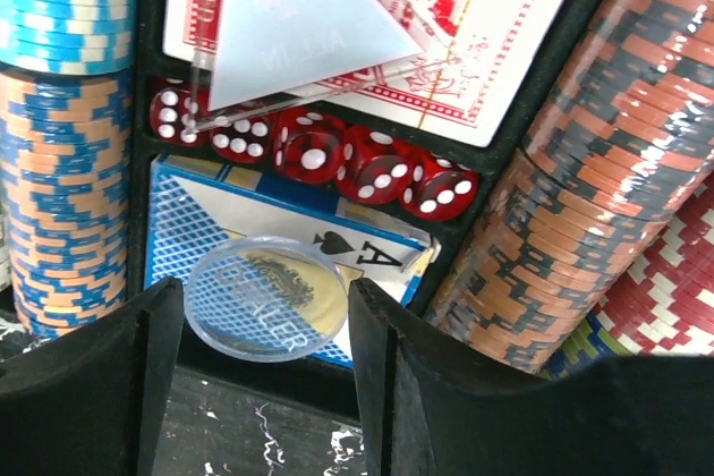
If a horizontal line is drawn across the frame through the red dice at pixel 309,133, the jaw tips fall below it.
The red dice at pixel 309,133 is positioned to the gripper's right.
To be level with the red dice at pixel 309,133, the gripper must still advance 0.9 inches.
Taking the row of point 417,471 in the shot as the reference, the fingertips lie above it.
